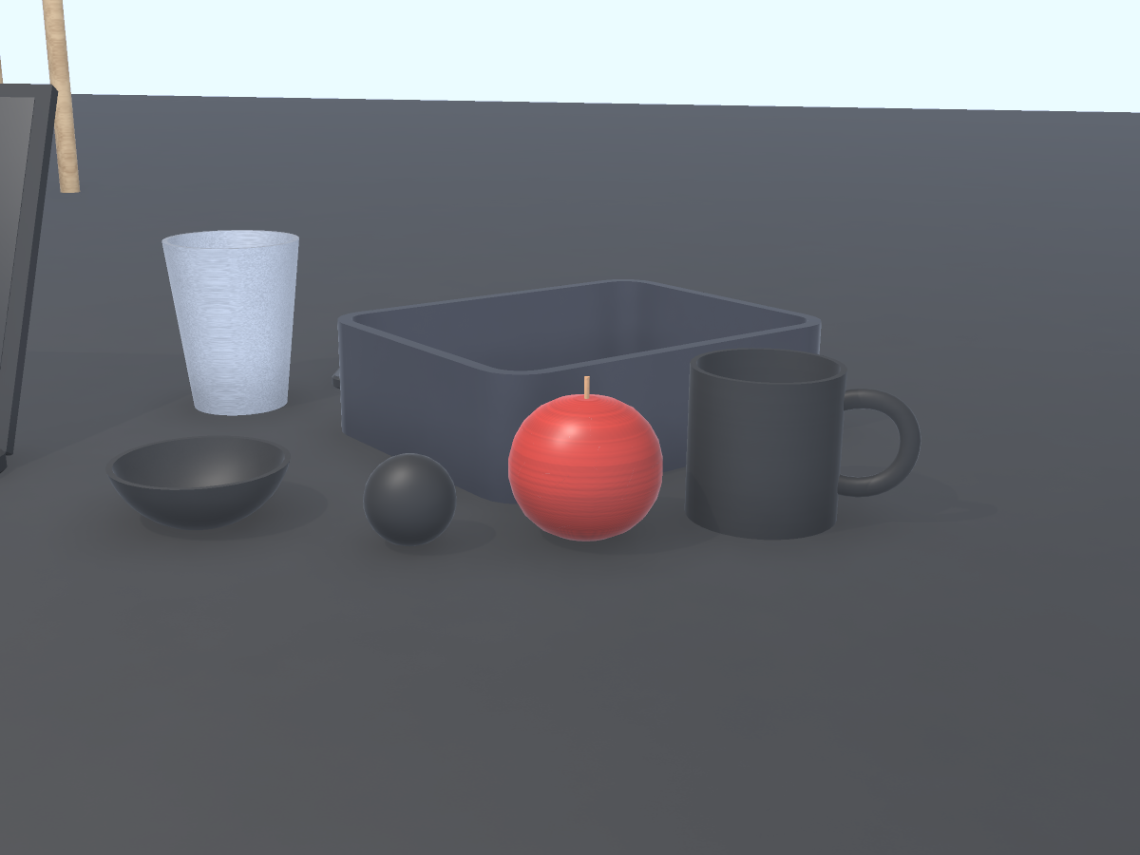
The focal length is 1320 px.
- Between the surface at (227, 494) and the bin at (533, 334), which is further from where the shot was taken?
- The bin at (533, 334)
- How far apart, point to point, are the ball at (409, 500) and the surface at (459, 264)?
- About 82.5 cm
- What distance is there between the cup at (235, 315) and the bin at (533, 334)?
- About 19.4 cm
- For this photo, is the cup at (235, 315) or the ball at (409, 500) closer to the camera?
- The ball
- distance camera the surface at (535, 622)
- About 53.3 cm
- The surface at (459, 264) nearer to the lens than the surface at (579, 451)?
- No
